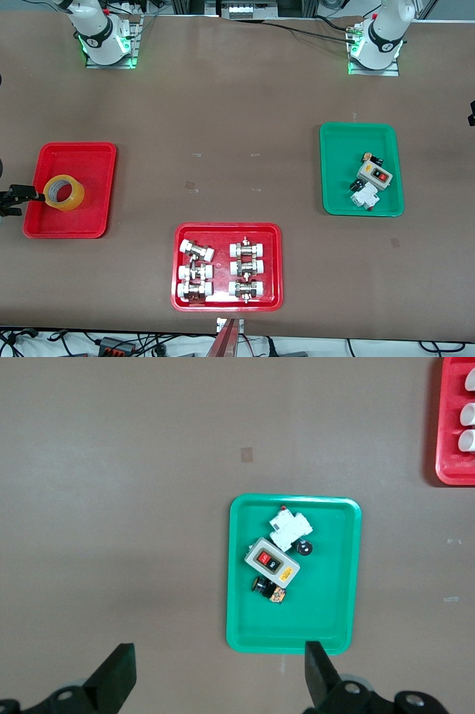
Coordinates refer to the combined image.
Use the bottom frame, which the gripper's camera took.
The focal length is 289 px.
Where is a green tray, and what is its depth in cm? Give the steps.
Pixel: (241, 572)
Edge pixels: (290, 654), (296, 496)
Apparent span = √((296 - 290)² + (654 - 496)²) = 158 px
Real span ≈ 33.1 cm
Depth = focal length · real span / apparent span = 289 · 33.1 / 158 = 60.5 cm
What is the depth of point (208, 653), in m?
0.64
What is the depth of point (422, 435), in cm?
58.3
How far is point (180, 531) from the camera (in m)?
0.61
